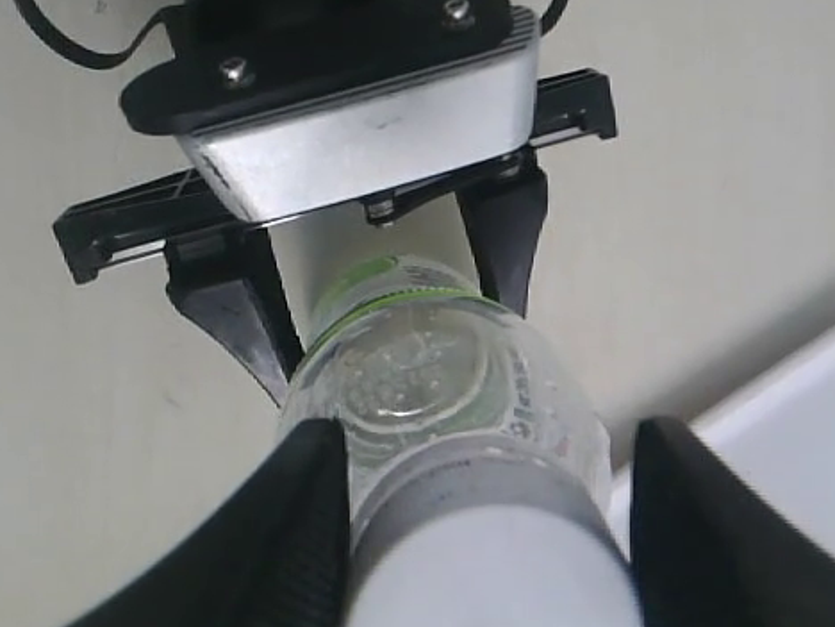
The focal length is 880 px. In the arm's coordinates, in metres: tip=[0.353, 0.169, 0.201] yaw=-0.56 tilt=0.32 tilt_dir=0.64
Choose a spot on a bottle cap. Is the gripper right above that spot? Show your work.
Bottle cap: at (486, 595)
Going straight down, the gripper lands at: (493, 487)
Offset right in the image ≈ -0.005 m
Offset up in the image ≈ -0.004 m
Image right, in the arm's axes = (cos(yaw), sin(yaw)) = (cos(-0.56), sin(-0.56)) = (0.847, -0.531)
Image up, in the arm's axes = (-sin(yaw), cos(yaw)) = (0.531, 0.847)
Move = offset right × image right + offset up × image up = -0.005 × (0.847, -0.531) + (-0.004) × (0.531, 0.847) = (-0.006, -0.001) m
Target = tip + move = (0.353, 0.169) + (-0.006, -0.001) = (0.347, 0.168) m
Distance to move = √((-0.006)² + (-0.001)²) = 0.006 m
Lined up (within 0.02 m)? 0.006 < 0.02, so yes
